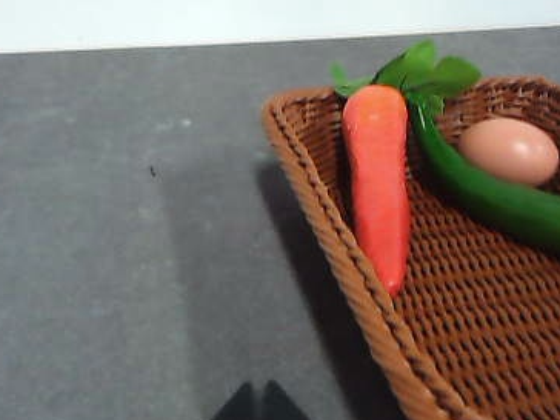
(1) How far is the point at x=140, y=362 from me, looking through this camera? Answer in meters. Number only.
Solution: 0.320
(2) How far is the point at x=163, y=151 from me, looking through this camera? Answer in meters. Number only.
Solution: 0.518
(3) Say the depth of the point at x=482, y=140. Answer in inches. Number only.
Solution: 16.7
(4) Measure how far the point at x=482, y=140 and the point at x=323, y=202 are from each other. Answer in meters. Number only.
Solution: 0.150
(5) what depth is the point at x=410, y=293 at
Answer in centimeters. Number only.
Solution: 34.9
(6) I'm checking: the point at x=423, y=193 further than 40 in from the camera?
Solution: no
